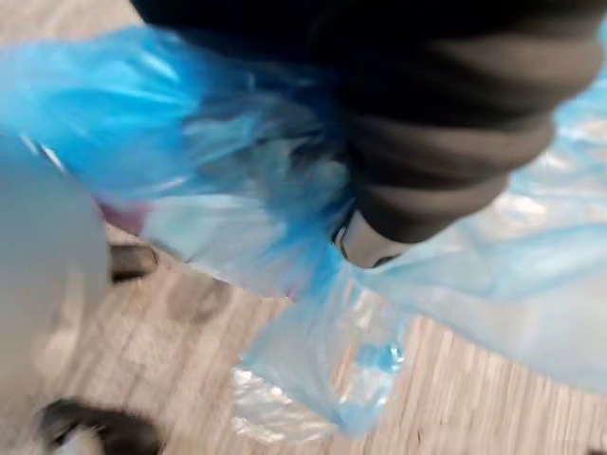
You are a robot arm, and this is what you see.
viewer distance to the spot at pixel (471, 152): 0.05 m.
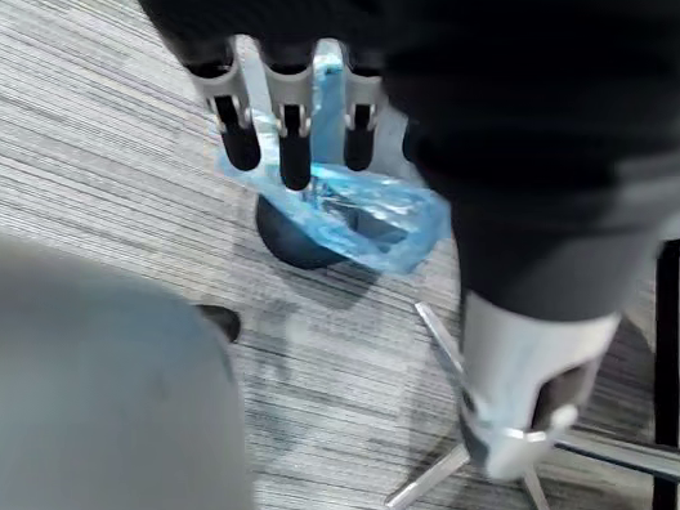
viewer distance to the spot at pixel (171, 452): 0.15 m.
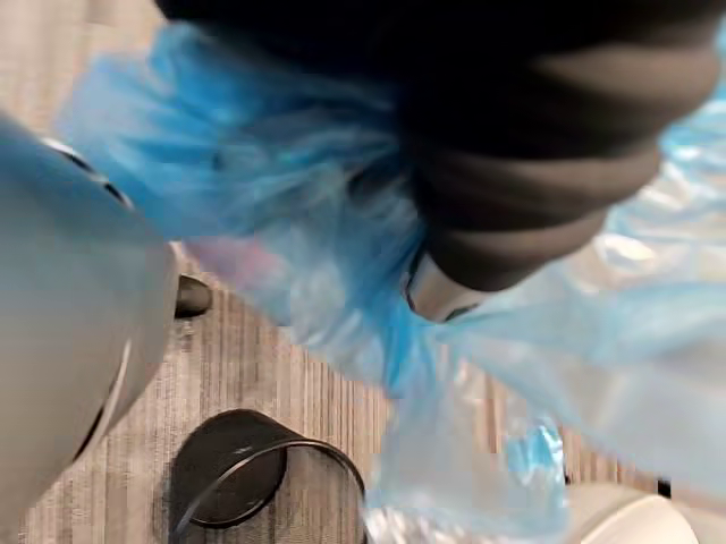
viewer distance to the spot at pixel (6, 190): 0.10 m.
